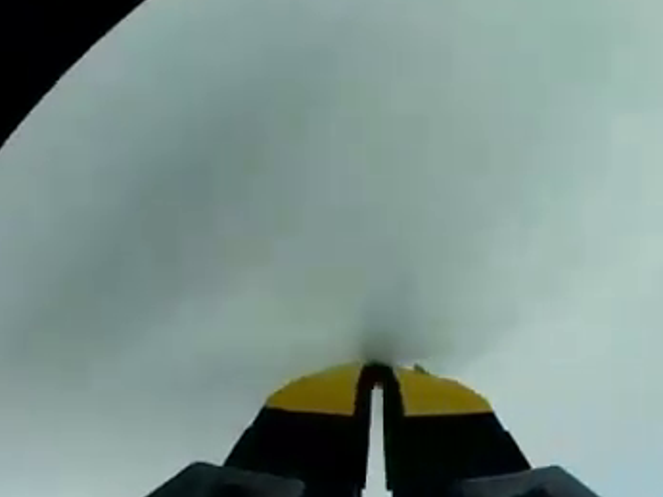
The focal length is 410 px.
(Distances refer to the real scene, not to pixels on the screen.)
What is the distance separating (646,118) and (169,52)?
189 mm

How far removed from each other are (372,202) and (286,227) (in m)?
0.029

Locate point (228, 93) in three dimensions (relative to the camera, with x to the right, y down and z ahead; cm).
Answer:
(-3.7, -5.3, 13.3)

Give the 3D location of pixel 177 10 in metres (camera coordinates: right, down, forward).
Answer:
(-0.066, -0.092, 0.135)

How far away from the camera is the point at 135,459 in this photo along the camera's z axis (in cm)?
14.0

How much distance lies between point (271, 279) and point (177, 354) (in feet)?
0.152

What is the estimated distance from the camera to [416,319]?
0.416 feet

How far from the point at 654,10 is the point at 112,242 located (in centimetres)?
24.8

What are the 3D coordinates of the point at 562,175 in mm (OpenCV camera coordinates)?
(78, -23, 121)

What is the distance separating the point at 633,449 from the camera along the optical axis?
0.118m

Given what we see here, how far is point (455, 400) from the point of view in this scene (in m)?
0.092

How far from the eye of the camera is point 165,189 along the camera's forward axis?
0.445 feet

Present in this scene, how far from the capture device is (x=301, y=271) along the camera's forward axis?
13.1cm

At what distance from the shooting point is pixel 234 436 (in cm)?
13.4

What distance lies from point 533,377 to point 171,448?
0.444ft

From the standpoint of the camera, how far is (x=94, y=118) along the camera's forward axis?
0.139 m

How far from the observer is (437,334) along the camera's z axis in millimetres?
126

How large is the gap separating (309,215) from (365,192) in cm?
1.9
